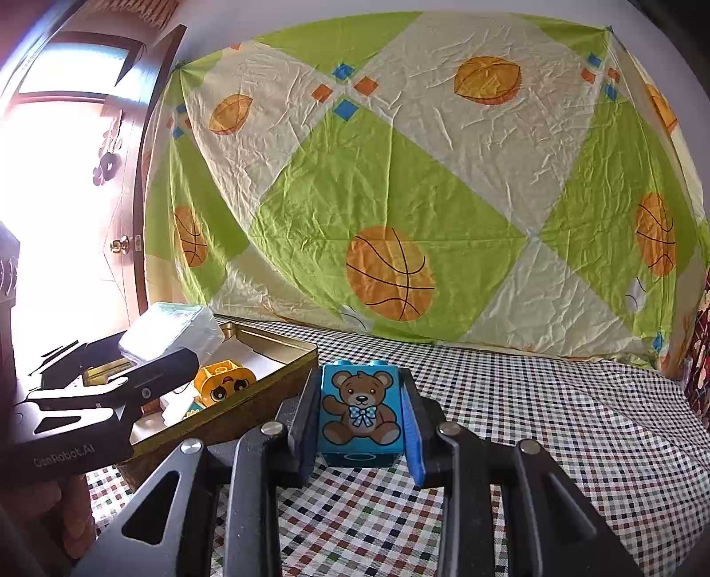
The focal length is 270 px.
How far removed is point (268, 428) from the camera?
7.5 centimetres

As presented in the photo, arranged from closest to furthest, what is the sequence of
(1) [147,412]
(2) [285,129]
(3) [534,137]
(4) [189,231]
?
(1) [147,412]
(3) [534,137]
(2) [285,129]
(4) [189,231]

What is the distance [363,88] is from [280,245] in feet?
1.149

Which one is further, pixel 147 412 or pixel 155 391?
pixel 147 412

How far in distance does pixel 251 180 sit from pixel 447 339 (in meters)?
0.493

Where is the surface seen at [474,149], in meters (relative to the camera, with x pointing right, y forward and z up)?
(0.187, 0.361, 0.252)

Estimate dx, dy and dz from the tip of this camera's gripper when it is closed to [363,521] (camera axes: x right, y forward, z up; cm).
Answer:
(0.2, 2.2, -11.9)

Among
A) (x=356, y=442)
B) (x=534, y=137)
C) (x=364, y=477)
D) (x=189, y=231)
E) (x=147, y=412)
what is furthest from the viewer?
(x=189, y=231)

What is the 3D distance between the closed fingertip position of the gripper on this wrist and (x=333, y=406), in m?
0.033

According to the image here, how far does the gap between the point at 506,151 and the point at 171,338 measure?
1.602ft

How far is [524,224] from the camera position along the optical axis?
36.2 centimetres

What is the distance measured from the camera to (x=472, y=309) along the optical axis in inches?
16.53

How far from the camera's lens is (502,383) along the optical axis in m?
0.337

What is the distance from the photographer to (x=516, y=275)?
38.3cm

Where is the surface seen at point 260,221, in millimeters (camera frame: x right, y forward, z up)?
(-198, 511, 171)

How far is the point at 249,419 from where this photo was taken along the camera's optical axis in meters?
0.239

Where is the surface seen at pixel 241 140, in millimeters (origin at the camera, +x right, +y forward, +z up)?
(-256, 479, 362)

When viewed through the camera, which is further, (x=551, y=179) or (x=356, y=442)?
(x=551, y=179)

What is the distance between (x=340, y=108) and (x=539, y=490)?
1.819 feet

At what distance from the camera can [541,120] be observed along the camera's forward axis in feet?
0.999

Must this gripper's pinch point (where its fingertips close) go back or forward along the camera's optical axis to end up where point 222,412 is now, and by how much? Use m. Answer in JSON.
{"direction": "forward", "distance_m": 0.080}

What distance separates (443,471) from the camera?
0.063 meters

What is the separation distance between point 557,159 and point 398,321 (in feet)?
1.338

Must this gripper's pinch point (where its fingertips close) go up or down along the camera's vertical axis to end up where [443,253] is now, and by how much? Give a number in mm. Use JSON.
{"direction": "up", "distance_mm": 120}

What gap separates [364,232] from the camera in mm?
448

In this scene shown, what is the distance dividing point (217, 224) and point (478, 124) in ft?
1.915
